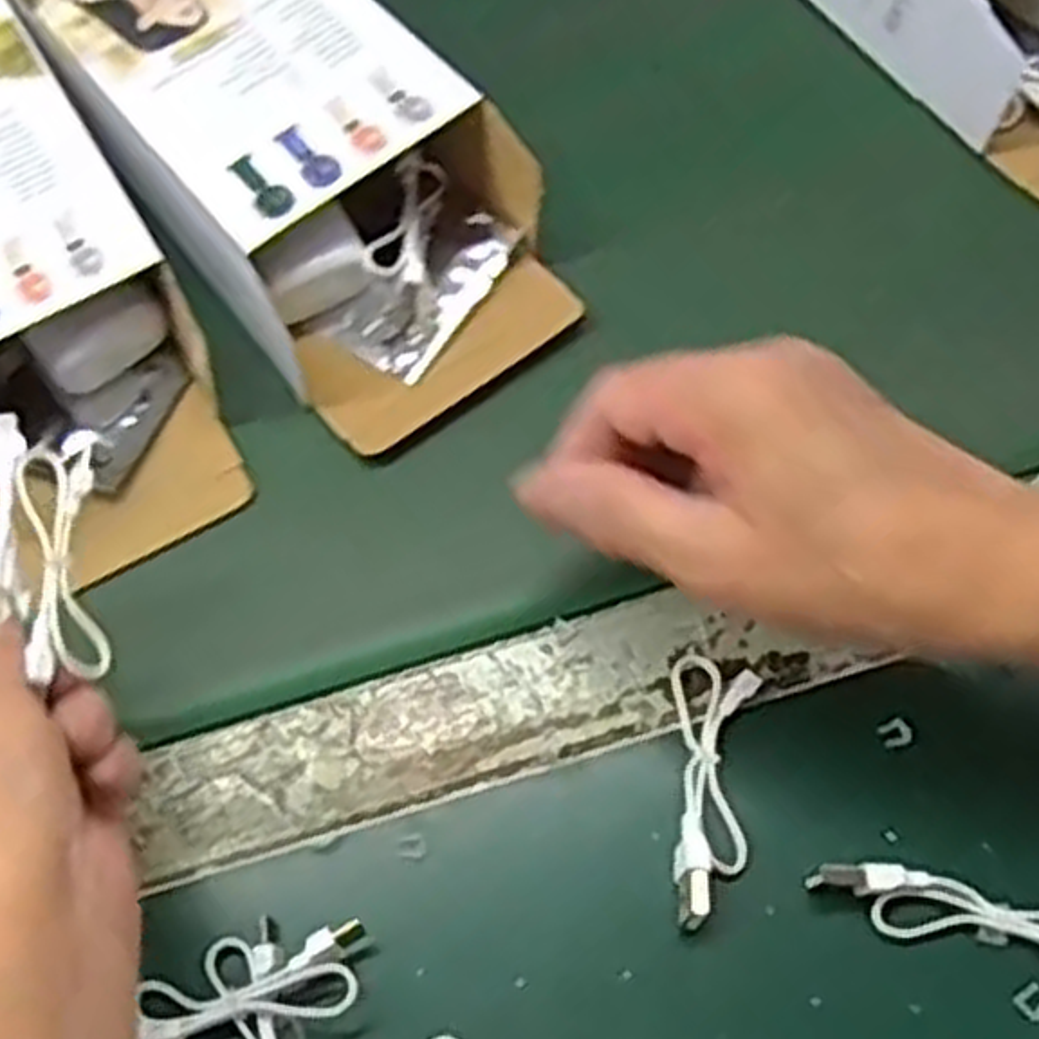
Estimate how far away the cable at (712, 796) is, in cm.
36.3
